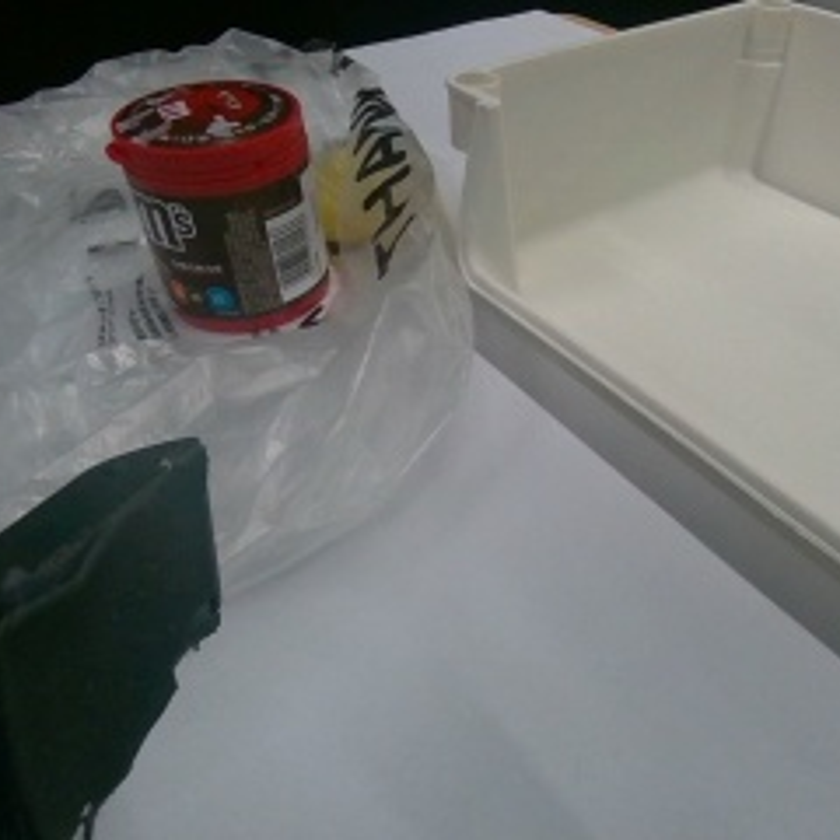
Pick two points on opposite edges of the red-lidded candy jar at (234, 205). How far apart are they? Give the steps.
Real size ≈ 5.8 cm
Opposite edges: (143, 221), (312, 193)
Size in pixels = √((312 - 143)² + (221 - 193)²) = 171 px
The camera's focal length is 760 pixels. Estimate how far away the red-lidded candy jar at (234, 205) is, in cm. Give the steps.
Distance = focal length × real size / size in pixels = 760 × 5.8 / 171 = 25.8 cm
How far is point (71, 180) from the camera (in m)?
0.32
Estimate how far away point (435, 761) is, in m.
0.18
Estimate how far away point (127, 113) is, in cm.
26.2
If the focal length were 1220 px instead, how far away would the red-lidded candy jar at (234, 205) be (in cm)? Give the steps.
Distance = focal length × real size / size in pixels = 1220 × 5.8 / 171 = 41.4 cm
